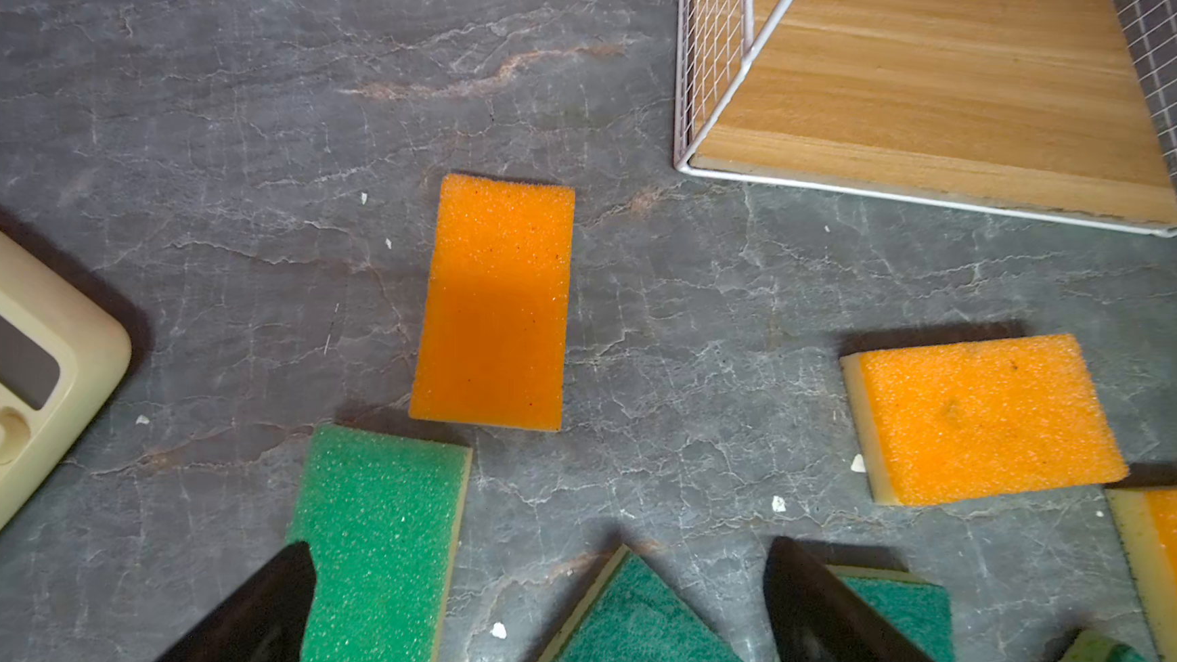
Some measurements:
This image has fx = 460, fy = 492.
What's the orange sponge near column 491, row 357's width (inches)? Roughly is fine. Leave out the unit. 3
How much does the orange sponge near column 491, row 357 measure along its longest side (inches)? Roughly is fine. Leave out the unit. 4
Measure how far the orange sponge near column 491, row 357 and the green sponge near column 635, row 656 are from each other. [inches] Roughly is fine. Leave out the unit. 5
